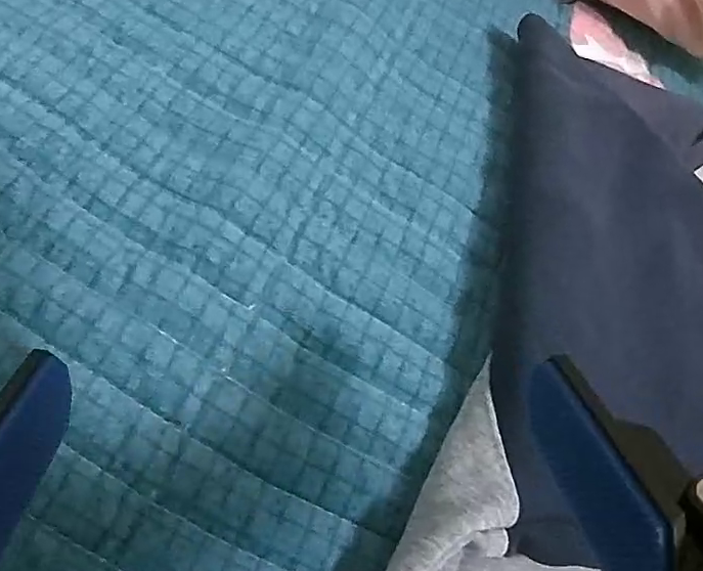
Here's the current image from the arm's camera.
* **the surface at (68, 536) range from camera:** 4.8 in.
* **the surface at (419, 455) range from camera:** 6.5 in.
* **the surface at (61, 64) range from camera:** 6.5 in.
